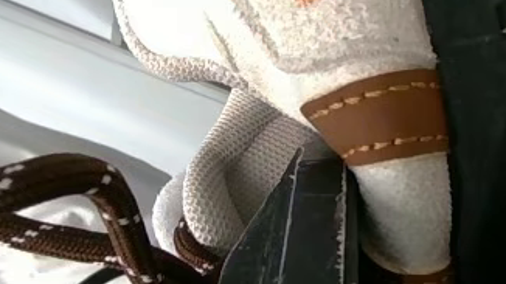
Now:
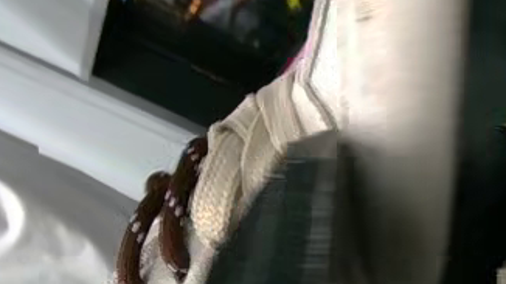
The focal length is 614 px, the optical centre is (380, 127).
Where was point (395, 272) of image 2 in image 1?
moved
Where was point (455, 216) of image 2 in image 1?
moved
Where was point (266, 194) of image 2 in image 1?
on the gripper
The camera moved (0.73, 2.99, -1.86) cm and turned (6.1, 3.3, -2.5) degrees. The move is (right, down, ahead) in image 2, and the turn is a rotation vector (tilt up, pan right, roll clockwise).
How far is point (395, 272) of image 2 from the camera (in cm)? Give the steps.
In image 1: it moved, so can't triangulate
Estimated depth ≈ 9.3 cm
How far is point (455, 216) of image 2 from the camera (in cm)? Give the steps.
In image 1: it moved, so can't triangulate
Estimated depth ≈ 9.0 cm
